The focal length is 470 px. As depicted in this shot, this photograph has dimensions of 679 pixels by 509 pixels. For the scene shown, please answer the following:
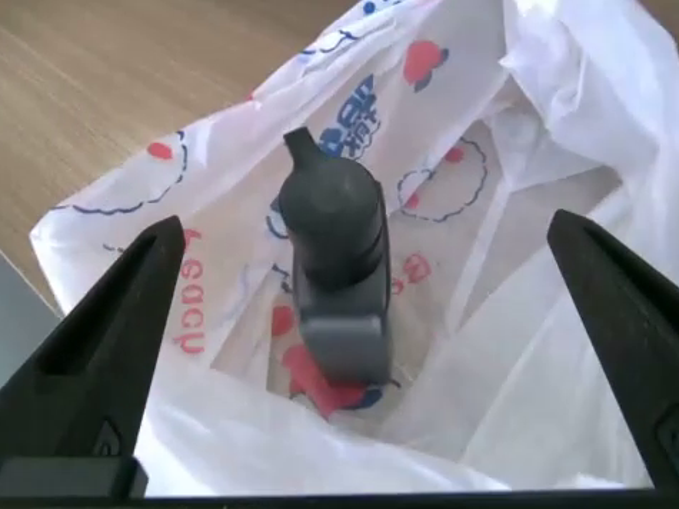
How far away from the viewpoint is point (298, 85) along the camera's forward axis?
237mm

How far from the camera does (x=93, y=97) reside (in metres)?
0.373

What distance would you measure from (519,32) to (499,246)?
121 mm

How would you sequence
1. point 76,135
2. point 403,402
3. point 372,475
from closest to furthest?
point 372,475 < point 403,402 < point 76,135

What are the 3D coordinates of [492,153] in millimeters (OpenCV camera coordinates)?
(97, -64, 298)

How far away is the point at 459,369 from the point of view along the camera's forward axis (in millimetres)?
240

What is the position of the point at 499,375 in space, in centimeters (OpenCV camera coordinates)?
(8.0, 6.0, 23.5)

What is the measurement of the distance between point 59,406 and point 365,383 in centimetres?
18.1

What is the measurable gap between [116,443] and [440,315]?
7.94 inches

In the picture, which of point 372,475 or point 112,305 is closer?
point 112,305

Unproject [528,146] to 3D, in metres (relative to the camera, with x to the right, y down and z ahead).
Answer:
(0.118, -0.068, 0.295)

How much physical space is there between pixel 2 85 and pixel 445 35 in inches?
14.82

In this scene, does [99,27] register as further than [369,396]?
Yes

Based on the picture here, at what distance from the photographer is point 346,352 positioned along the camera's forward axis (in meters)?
0.185

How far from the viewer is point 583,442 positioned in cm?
19.7

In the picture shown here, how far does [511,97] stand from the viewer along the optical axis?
0.304 m

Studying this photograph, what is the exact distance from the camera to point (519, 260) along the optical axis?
0.874ft

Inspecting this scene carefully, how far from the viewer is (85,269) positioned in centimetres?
18.4

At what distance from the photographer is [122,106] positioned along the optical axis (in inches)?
14.33

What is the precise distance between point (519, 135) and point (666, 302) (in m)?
0.237

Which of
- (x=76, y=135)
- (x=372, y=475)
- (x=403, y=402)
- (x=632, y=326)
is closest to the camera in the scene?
(x=632, y=326)

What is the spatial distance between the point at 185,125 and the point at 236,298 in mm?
169

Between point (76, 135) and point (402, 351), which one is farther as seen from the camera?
point (76, 135)
